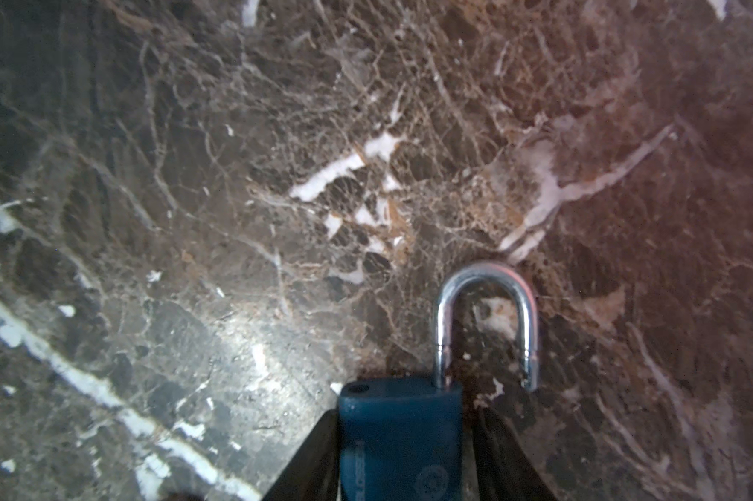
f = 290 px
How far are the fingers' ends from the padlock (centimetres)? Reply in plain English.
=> The Euclidean distance from the gripper fingertips to the padlock is 1.4 centimetres.
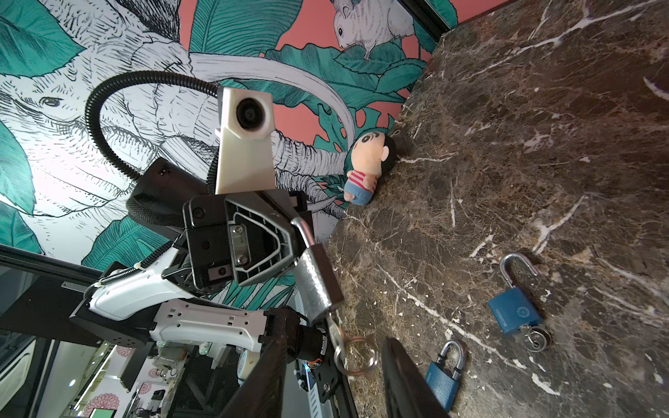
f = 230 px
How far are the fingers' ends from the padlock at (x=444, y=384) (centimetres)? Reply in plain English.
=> The Euclidean distance from the gripper fingertips to the padlock at (x=444, y=384) is 26.5 centimetres.
